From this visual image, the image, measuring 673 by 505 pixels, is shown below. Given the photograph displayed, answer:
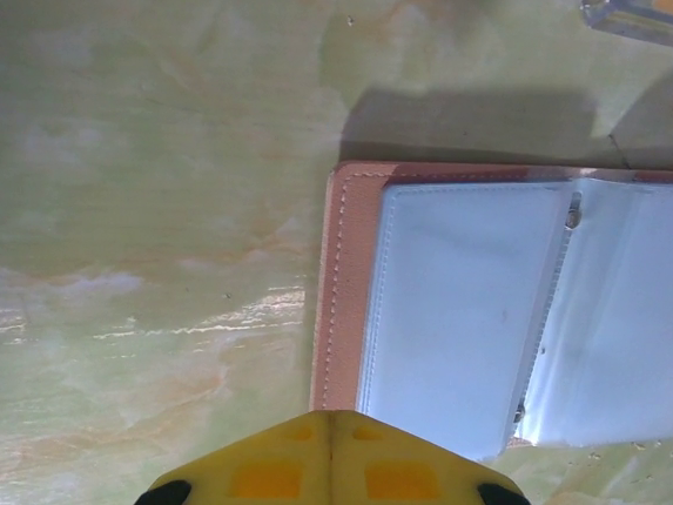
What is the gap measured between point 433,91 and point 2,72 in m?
0.09

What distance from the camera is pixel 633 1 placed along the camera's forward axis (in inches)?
4.96

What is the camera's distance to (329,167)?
0.368 ft

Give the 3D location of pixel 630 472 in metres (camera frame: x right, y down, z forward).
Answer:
(0.141, 0.105, 0.220)

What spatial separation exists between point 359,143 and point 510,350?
78mm

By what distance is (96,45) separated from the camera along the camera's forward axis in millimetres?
87

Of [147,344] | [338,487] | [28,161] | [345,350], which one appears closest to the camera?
[338,487]

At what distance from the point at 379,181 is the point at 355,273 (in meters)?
0.03

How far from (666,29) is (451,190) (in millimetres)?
83

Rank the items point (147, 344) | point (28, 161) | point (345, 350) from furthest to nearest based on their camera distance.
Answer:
point (345, 350), point (147, 344), point (28, 161)

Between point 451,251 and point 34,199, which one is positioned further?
point 451,251

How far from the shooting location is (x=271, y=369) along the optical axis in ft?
0.41

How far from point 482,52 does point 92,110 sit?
0.300 ft

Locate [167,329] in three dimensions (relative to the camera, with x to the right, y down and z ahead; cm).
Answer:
(-4.1, 1.9, 11.1)

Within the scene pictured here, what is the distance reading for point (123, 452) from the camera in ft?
0.39

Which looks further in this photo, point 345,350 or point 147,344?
point 345,350

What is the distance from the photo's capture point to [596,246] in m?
0.14

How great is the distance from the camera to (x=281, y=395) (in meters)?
0.13

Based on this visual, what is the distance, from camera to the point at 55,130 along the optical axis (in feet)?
0.29

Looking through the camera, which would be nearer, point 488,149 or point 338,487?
point 338,487

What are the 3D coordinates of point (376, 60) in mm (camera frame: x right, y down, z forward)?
(9, -44, 108)

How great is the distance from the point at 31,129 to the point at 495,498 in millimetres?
101

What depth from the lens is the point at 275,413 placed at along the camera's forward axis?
132 mm
